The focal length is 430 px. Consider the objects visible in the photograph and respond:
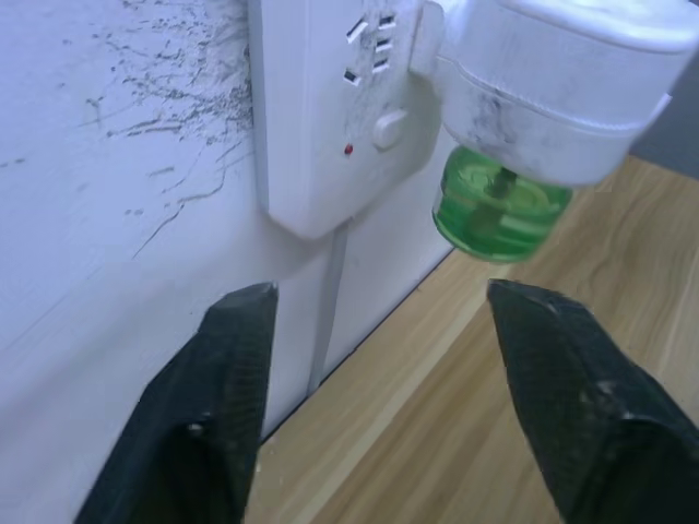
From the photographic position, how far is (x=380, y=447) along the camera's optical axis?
0.29 m

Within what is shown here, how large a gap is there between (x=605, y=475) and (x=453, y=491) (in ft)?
0.78

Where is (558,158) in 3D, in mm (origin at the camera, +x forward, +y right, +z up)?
(108, 53, 25)

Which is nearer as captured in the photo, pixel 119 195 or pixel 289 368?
pixel 119 195

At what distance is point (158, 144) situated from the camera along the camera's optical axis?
0.388ft

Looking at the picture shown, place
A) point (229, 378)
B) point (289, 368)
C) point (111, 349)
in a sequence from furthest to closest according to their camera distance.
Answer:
1. point (289, 368)
2. point (111, 349)
3. point (229, 378)

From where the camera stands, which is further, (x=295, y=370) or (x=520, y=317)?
(x=295, y=370)

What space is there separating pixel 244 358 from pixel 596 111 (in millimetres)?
94

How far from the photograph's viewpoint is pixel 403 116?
161mm

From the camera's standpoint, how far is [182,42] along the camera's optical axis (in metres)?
0.11

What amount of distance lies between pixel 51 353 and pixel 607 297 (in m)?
0.41

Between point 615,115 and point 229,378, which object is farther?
point 615,115

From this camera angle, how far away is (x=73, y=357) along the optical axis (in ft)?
0.44

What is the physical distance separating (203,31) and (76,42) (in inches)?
1.18

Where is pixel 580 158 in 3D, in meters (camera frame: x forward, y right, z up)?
(0.107, 0.058, 0.025)

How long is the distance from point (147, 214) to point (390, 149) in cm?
9.0

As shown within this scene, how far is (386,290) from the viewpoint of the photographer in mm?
340

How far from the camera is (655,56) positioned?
9.0cm

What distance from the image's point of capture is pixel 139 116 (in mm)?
110

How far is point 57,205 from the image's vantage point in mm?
105

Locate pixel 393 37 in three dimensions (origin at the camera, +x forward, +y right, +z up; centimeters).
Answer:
(13.2, 1.4, 6.8)

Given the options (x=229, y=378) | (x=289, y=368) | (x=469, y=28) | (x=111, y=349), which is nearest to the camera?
(x=229, y=378)
